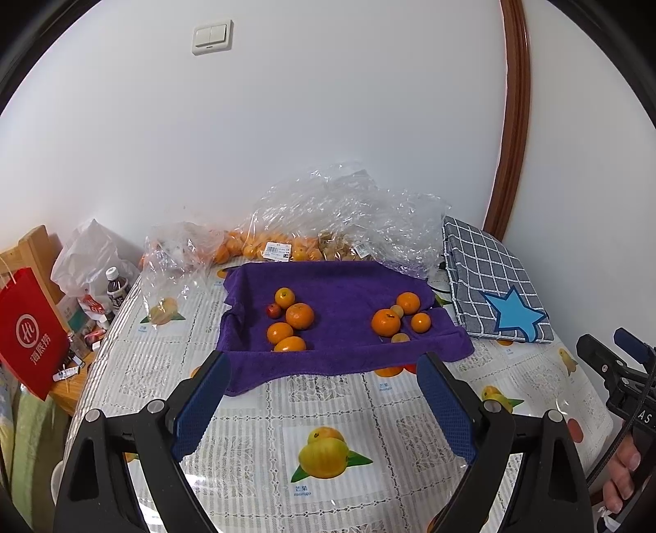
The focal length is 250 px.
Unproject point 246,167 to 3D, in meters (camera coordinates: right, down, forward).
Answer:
(-0.178, -0.267, 0.511)

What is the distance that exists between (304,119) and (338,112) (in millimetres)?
77

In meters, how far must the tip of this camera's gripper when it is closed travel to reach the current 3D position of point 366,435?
0.187

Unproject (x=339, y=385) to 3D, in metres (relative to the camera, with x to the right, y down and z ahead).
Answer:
(0.019, 0.129, 0.306)

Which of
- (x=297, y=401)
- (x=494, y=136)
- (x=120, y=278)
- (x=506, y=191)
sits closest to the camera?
(x=297, y=401)

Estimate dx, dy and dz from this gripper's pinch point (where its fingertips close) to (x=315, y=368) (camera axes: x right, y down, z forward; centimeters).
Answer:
(-1.1, 7.2, 17.9)

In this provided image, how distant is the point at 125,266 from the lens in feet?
1.614

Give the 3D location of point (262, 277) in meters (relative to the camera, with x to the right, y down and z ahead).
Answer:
(-0.111, -0.012, 0.445)

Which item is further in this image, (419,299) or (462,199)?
(462,199)

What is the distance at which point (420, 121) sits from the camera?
0.491 metres

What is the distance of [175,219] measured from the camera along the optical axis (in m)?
0.548

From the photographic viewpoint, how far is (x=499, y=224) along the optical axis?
24.97 inches

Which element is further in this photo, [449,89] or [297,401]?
[449,89]

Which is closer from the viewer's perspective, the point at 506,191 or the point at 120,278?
the point at 120,278

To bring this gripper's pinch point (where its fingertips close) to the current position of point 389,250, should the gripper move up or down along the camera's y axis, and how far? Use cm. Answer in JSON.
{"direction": "up", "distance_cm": 10.3}

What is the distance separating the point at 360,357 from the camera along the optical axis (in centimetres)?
31.1

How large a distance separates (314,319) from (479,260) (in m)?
0.396

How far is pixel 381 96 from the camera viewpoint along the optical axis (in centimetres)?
45.1

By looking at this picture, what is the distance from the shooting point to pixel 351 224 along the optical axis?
520mm

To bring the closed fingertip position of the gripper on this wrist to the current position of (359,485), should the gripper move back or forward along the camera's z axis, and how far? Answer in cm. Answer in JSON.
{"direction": "forward", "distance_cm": 6.7}

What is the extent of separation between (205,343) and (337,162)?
468 millimetres

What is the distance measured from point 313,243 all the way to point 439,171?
15.62 inches

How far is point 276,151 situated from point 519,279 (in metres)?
0.635

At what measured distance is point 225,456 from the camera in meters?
0.211

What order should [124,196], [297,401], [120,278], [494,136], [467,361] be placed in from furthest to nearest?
1. [494,136]
2. [124,196]
3. [120,278]
4. [467,361]
5. [297,401]

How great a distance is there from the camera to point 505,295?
1.420 feet

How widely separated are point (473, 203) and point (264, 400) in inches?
29.32
